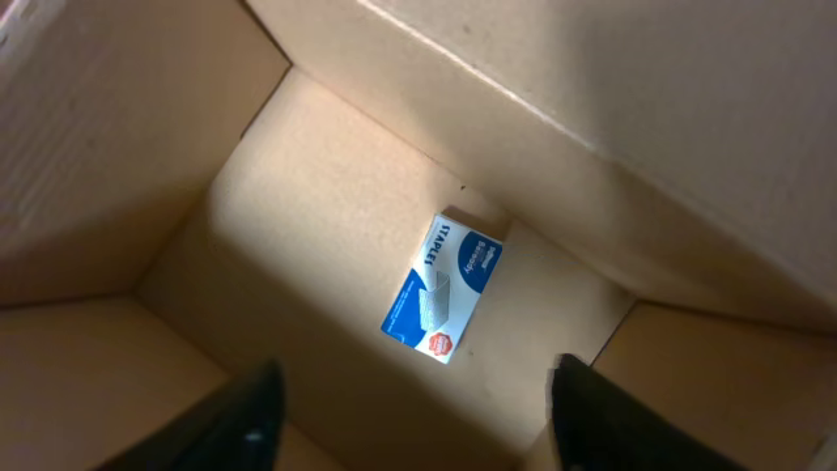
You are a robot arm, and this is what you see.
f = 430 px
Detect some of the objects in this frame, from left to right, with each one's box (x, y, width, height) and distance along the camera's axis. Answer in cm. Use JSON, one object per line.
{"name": "cardboard box", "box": [0, 0, 837, 470], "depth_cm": 18.6}
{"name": "blue and white staples box", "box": [382, 216, 120, 148], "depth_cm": 16.3}

